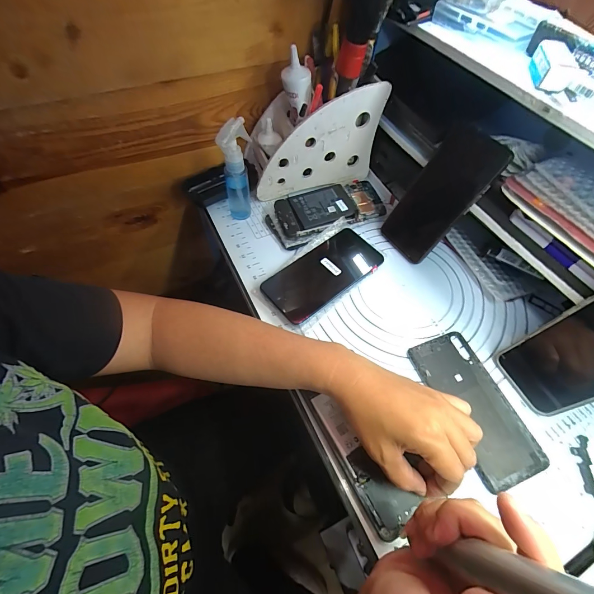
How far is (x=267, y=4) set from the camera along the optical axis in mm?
352

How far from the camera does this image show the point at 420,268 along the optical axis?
427 millimetres

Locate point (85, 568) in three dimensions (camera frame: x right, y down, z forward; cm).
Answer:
(-15.7, 20.1, 23.3)

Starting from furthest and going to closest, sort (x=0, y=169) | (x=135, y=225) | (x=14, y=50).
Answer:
(x=135, y=225) > (x=0, y=169) > (x=14, y=50)

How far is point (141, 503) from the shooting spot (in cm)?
30.2

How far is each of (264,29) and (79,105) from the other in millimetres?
227

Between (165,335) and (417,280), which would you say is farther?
(417,280)

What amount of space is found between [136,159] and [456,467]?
1.656 ft

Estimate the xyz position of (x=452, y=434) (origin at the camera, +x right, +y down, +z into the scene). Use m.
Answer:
(0.126, 0.112, 0.256)

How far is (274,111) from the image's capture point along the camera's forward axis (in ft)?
1.417

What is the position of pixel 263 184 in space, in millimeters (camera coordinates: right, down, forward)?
(-49, -162, 455)

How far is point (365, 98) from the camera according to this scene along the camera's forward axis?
0.395 meters

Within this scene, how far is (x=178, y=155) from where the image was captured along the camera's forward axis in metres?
0.446

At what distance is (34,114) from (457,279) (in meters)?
0.535

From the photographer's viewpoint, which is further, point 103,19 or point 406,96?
point 406,96

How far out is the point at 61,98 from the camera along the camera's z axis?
1.122ft

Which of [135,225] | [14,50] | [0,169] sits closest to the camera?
[14,50]

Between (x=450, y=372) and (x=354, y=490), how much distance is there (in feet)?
0.543

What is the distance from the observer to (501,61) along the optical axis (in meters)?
0.320

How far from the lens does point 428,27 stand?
13.60 inches

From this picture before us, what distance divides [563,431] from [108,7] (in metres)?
0.614

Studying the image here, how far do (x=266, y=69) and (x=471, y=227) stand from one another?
34.1cm

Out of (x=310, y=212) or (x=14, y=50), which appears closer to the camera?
(x=14, y=50)
